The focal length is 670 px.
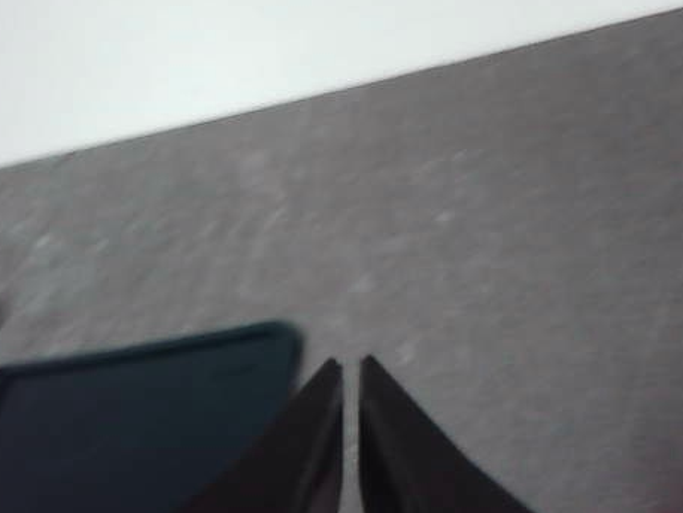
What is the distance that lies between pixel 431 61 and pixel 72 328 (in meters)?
0.454

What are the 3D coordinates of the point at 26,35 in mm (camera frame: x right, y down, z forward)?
(-360, -253, 761)

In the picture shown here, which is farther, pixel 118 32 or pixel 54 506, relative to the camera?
pixel 118 32

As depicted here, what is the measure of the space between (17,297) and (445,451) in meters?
0.608

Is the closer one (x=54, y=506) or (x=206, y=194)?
(x=54, y=506)

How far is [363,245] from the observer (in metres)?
0.525

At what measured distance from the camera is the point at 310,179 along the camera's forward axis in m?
0.624

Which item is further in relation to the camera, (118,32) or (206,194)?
(118,32)

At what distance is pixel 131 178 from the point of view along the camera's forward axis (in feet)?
2.419

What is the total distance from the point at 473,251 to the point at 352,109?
0.285 m

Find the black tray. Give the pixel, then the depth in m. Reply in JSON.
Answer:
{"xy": [97, 439], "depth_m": 0.448}

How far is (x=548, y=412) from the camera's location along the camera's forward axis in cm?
36.8

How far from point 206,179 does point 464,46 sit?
0.310 meters

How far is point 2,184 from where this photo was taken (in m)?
0.829

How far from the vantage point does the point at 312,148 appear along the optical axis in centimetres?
67.0

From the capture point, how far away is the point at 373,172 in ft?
1.971

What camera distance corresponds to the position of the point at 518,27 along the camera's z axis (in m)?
0.696

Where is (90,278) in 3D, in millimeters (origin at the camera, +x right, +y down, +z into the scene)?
(-223, 19, 604)
